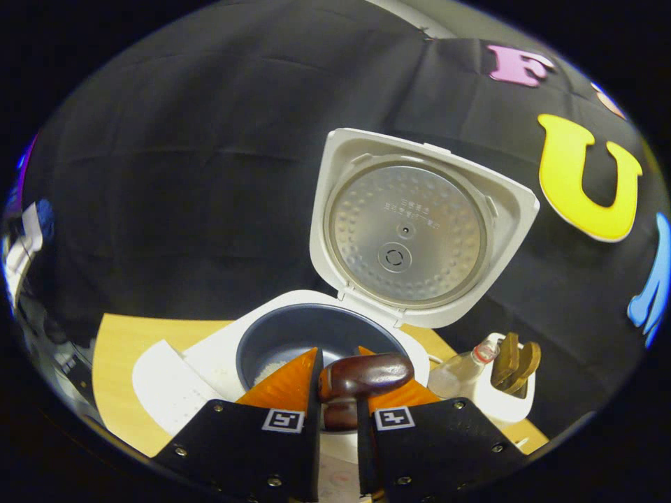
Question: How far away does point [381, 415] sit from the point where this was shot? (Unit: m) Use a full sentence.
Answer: Point [381, 415] lies at roughly 0.060 m from the camera.

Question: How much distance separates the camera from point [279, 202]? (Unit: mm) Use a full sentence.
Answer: The z-distance from the camera to point [279, 202] is 637 mm.

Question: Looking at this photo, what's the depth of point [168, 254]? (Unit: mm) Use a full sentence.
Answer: The range from the camera to point [168, 254] is 605 mm.

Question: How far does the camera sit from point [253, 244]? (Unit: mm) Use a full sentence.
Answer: Along the camera's viewing axis, point [253, 244] is 700 mm out.

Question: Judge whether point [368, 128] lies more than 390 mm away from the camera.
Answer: Yes.

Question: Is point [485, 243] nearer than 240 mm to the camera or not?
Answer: Yes.

